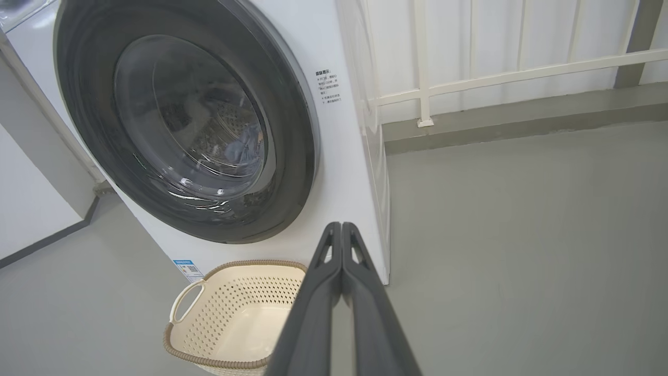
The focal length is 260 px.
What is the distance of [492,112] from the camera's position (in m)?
1.137

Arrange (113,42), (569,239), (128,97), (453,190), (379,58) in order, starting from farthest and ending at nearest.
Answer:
(379,58) > (453,190) > (569,239) > (128,97) > (113,42)

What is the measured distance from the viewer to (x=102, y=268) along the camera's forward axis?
0.946 metres

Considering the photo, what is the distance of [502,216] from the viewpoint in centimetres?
67.5

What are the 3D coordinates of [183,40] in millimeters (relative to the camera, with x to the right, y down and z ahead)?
(-216, -210, 352)

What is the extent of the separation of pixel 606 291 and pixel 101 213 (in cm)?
212.6

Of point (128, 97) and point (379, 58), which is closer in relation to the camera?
point (128, 97)

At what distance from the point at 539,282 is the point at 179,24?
748mm

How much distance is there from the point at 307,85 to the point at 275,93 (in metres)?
0.053

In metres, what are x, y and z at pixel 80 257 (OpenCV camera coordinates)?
(-1.123, 0.298, 1.069)

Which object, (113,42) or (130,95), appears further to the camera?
(130,95)

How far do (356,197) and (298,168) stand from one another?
0.406 feet

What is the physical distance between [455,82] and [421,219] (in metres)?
0.683

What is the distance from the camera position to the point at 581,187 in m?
0.693

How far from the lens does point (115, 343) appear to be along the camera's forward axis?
0.622 metres

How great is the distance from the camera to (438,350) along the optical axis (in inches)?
17.32

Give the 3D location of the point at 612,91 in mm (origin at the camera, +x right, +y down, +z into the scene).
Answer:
(1168, -416, 1027)

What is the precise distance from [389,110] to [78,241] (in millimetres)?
1659

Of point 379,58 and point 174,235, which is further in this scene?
point 379,58

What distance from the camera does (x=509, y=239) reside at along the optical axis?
0.603 m

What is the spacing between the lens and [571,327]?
414mm

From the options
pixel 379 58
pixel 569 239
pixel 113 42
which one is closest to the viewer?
pixel 113 42

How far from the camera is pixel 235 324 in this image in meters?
0.590
